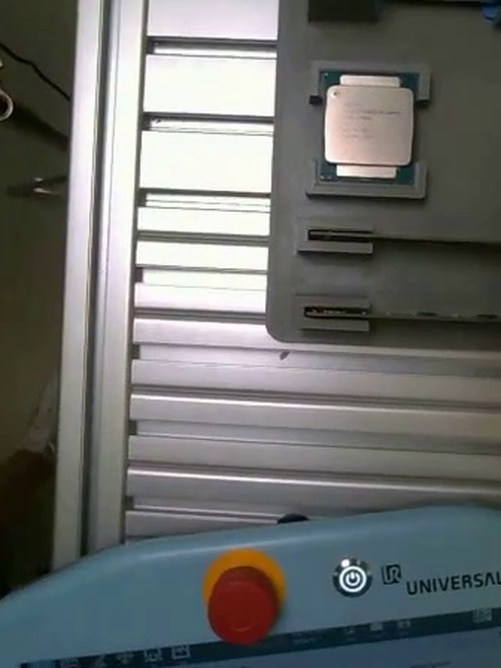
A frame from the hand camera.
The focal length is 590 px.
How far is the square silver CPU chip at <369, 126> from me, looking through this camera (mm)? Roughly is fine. 271 millimetres.
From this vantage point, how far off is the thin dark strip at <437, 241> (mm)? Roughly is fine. 281 millimetres.
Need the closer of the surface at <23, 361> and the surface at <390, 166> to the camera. The surface at <390, 166>.
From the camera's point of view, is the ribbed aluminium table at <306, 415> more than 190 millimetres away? Yes.
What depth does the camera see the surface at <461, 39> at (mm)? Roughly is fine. 275 millimetres.
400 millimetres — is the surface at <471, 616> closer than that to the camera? Yes.
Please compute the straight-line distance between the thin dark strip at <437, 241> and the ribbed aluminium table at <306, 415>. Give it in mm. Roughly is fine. 111 millimetres.
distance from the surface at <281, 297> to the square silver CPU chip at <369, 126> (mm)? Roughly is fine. 93 millimetres.
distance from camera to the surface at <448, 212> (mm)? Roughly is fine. 282 millimetres.
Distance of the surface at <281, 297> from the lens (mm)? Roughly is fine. 294 millimetres.
